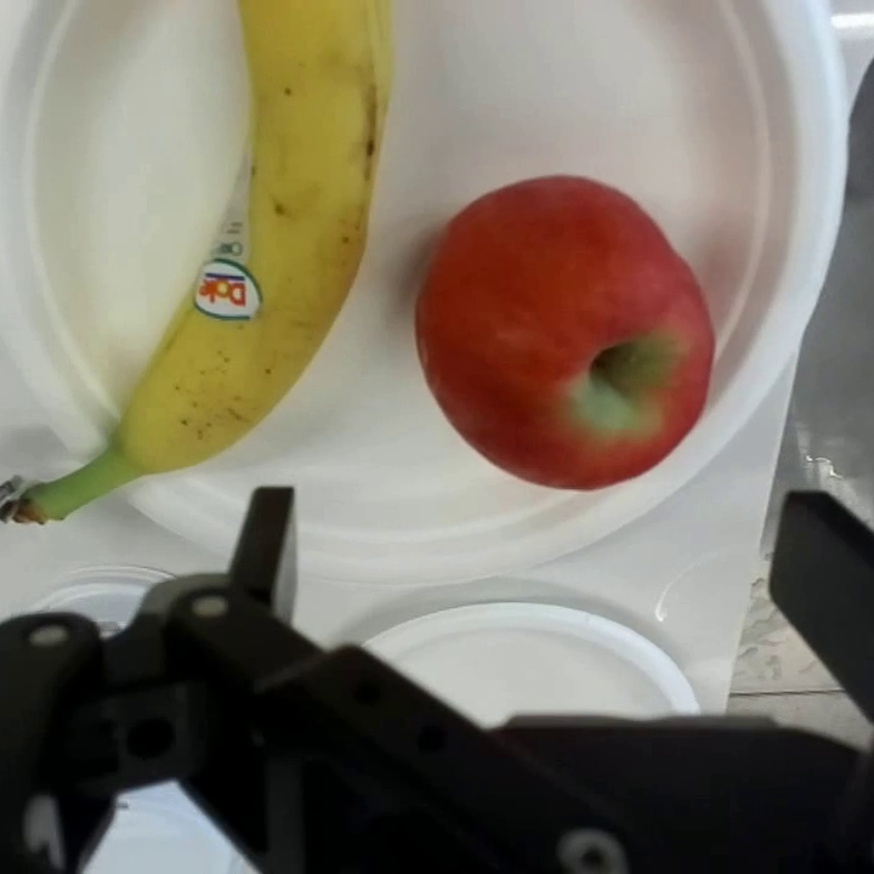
Jaw opening for the red apple? Reply in plain English.
=> The span of the red apple from edge to edge is 64 mm.
Estimate the distance from the camera to the smaller flat white plate at (531, 660). Reply in plain English.
=> In this image, the depth of the smaller flat white plate at (531, 660) is roughly 319 mm.
From the camera, how far is the larger round white plate at (130, 244)? Reply in plain English.
=> The camera is separated from the larger round white plate at (130, 244) by 242 mm.
Tell me the distance from the camera to the yellow banana. Reply in plain English.
=> The distance from the camera to the yellow banana is 215 mm.
